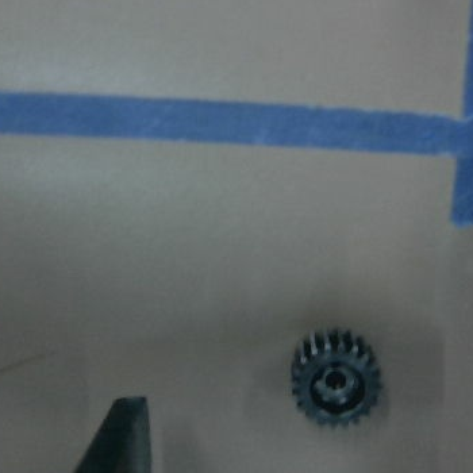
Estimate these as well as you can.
1. In the wrist camera image, what side-to-side and up-down translation aligns the tool tip with the small dark toothed bearing gear at 334,379 (metres)?
left: 0.001, then up: 0.010
